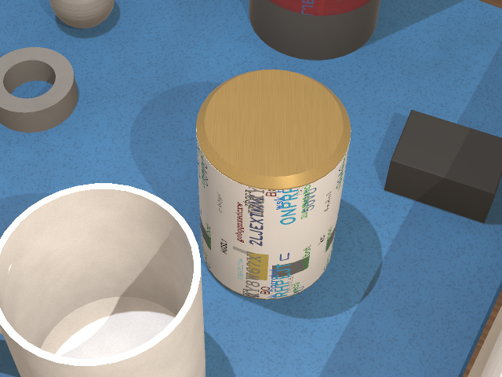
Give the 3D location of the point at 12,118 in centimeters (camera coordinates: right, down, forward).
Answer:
(-14.4, -4.3, 57.3)

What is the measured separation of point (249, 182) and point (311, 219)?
0.046 m

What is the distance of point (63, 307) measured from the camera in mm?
496

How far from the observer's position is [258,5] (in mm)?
614

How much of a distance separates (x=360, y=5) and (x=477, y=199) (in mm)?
148

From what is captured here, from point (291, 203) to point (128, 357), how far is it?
109 mm

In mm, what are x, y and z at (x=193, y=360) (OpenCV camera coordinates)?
(-27, 79, 436)

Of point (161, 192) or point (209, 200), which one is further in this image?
point (161, 192)

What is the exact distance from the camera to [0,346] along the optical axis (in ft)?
1.633

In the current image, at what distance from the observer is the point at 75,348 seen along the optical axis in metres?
0.494

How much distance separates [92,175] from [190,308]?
0.190 meters

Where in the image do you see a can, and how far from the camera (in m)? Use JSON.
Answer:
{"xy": [270, 181], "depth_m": 0.430}

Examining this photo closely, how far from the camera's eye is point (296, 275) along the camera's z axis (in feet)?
1.633

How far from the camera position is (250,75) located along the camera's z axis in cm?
46.5

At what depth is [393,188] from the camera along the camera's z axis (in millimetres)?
556

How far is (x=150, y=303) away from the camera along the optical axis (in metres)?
0.510

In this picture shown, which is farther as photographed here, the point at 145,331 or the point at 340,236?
the point at 340,236

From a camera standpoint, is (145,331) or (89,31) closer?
(145,331)
